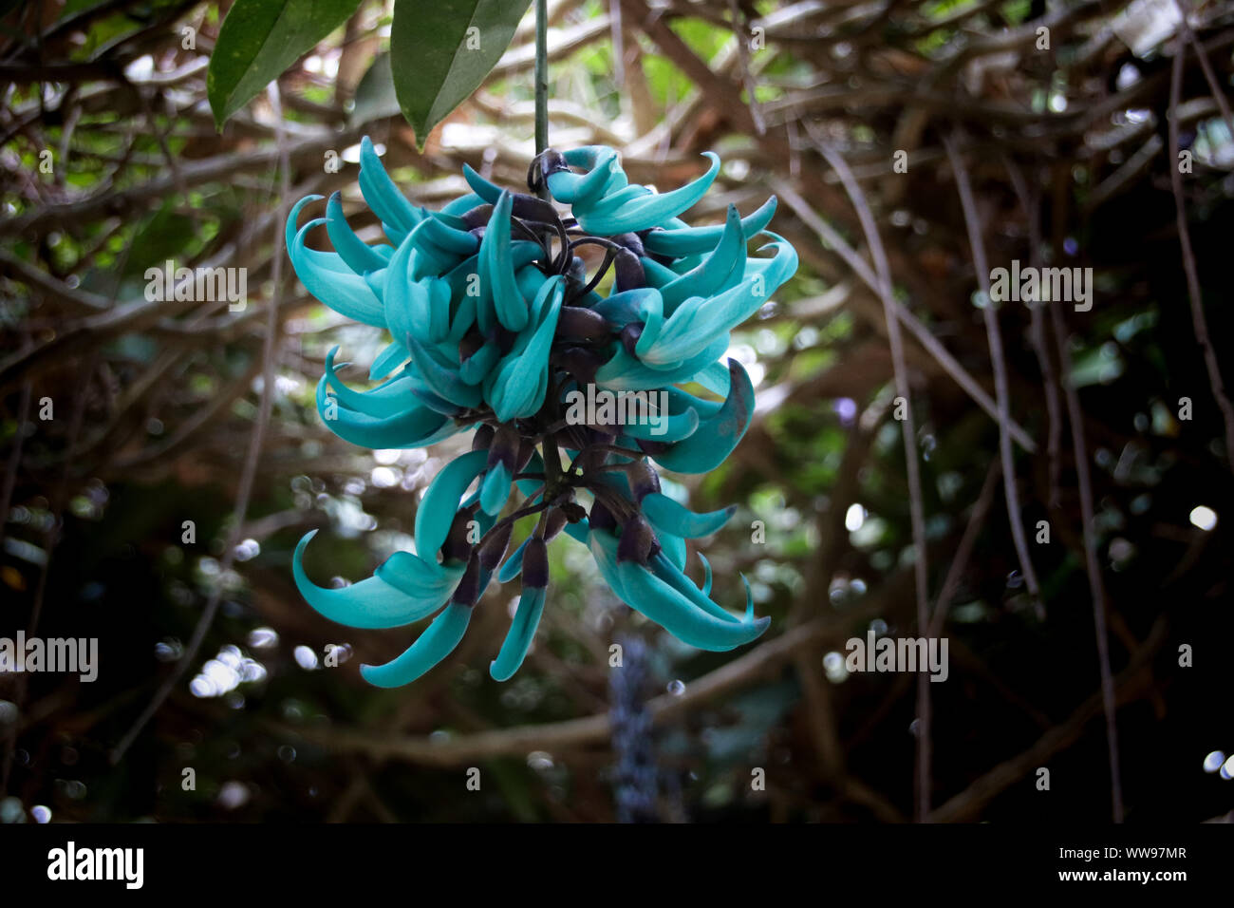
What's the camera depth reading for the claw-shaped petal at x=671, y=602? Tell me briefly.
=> I'd estimate 539mm.
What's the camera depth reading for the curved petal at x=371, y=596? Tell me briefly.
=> I'd estimate 535mm.
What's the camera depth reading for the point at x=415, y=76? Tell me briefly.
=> I'd estimate 621mm.
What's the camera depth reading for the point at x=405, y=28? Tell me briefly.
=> I'd estimate 610mm.
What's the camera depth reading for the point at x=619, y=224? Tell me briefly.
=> I'd estimate 564mm.
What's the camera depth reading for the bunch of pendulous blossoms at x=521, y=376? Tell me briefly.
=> I'd estimate 519mm.
